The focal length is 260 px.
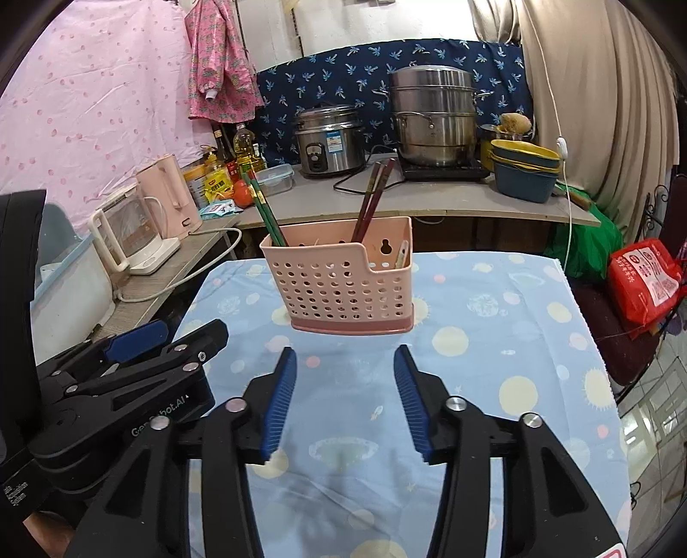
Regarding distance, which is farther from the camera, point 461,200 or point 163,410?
point 461,200

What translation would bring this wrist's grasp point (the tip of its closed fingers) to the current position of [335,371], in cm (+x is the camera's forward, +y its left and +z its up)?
(20.3, 1.4, -7.0)

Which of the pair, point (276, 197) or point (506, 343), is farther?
point (276, 197)

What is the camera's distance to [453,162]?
0.71 m

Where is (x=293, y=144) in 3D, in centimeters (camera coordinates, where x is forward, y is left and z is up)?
(112.4, 25.2, 69.2)

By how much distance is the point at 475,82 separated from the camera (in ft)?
2.40

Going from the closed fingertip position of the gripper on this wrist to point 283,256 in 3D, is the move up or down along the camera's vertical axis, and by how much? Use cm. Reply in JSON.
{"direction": "up", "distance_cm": 7.6}

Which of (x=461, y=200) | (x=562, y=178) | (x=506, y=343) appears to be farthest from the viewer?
(x=562, y=178)

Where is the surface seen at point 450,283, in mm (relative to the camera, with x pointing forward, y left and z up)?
(423, -176, 9)

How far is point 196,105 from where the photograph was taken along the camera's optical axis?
75.5 centimetres

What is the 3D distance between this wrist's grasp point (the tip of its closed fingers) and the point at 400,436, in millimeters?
182

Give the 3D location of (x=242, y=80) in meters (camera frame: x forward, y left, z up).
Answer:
(0.802, 0.433, 0.877)

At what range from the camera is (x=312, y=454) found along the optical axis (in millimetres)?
249

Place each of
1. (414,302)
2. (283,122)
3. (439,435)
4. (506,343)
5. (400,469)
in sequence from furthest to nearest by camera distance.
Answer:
(283,122)
(414,302)
(506,343)
(400,469)
(439,435)

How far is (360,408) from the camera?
28.6 cm

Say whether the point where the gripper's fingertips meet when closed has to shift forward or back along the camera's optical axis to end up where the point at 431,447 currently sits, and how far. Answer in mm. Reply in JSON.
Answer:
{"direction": "back", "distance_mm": 68}

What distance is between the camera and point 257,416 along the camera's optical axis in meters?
0.07

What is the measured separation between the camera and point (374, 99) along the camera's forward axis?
906 mm

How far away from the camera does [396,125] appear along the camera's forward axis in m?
0.72

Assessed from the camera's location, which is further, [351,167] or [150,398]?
[351,167]

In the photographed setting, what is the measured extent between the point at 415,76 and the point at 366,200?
0.57 m

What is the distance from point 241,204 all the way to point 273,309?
1.673ft

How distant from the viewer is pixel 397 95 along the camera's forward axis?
632 mm

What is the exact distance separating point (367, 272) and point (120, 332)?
1.560ft

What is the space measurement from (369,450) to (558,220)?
0.70 metres

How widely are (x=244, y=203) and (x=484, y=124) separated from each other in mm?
966

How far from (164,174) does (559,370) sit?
35.67 inches
